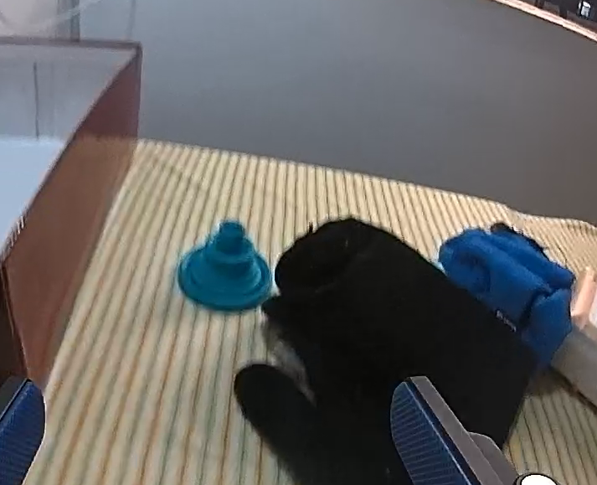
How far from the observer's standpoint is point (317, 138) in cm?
75.2

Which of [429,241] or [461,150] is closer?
[429,241]

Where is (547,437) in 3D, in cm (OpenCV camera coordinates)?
(15.5, 11.6, 27.3)

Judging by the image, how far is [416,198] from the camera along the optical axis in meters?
0.477

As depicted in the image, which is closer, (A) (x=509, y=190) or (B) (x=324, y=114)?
(B) (x=324, y=114)

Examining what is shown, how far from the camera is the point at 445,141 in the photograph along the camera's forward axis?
2.490 feet

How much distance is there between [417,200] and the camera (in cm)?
47.5

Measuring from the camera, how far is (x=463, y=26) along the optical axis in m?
0.660

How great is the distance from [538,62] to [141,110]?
604mm

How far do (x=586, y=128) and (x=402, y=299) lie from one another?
0.675 metres

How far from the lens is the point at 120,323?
11.09 inches

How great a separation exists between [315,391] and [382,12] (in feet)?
1.855

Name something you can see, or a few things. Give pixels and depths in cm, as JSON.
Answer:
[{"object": "black pouch", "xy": [386, 306], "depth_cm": 26.4}]

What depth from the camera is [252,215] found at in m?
0.398

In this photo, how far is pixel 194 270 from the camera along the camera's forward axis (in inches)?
12.41

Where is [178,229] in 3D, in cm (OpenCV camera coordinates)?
(-8.6, -1.0, 36.5)

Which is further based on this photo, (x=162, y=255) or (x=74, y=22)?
(x=74, y=22)

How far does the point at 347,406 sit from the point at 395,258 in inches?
3.71
